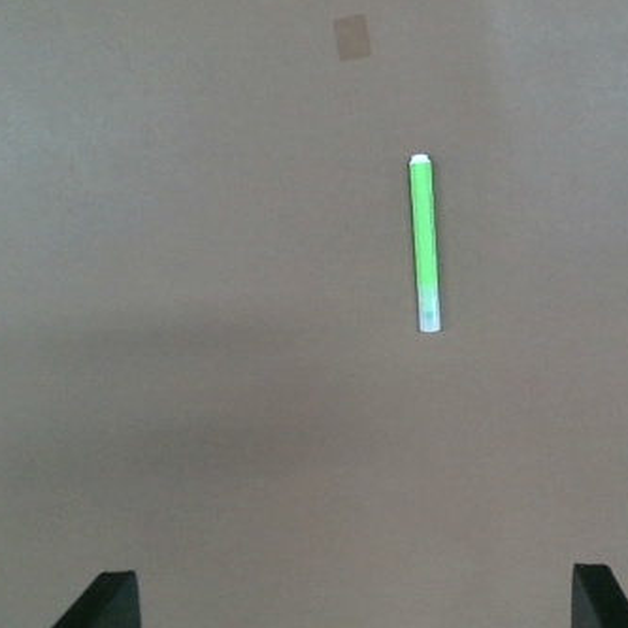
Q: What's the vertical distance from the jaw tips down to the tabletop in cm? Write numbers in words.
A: Forty centimetres
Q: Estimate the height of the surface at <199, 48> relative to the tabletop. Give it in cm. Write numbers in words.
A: Zero centimetres
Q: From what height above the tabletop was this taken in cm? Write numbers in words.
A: Fifty-five centimetres
